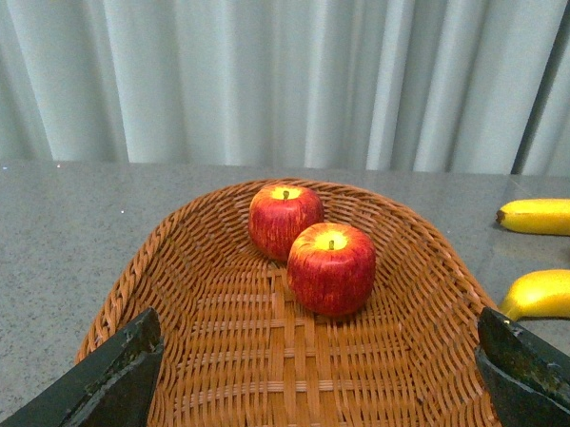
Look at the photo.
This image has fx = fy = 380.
Sideways distance, fingertips to the brown wicker basket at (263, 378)?
Answer: left 1.9 cm
